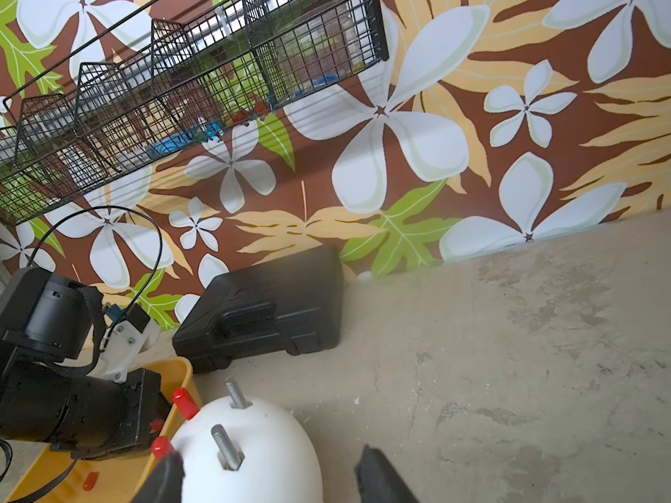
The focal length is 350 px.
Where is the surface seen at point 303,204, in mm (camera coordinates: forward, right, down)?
(573, -55, -69)

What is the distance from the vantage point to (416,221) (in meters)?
0.577

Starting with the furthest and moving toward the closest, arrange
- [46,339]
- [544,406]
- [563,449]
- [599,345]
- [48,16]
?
[48,16], [599,345], [544,406], [563,449], [46,339]

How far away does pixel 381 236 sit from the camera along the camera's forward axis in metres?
0.588

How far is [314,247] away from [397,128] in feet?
0.665

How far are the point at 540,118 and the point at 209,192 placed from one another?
18.66 inches

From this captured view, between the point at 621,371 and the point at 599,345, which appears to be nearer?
the point at 621,371

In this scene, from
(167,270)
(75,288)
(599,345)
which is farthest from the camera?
(167,270)

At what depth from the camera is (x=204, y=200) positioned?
57.6cm

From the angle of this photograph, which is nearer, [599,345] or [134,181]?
[599,345]

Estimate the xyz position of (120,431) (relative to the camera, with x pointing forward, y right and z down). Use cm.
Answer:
(28.6, -19.6, 15.4)

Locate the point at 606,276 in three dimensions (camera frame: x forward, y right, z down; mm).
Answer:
(437, 281, 27)

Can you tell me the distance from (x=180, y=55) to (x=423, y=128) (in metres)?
0.343

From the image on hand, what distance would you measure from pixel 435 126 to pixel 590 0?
0.188 meters

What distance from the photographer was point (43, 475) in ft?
1.013

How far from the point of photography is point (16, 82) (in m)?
0.497

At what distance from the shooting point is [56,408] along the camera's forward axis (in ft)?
0.793

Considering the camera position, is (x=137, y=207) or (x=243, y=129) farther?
(x=137, y=207)

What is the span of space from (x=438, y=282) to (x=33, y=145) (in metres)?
0.665

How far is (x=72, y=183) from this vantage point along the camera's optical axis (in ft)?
1.758

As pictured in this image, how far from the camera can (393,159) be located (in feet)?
1.779

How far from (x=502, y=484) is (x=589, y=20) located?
1.574ft

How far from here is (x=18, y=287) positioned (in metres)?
0.233
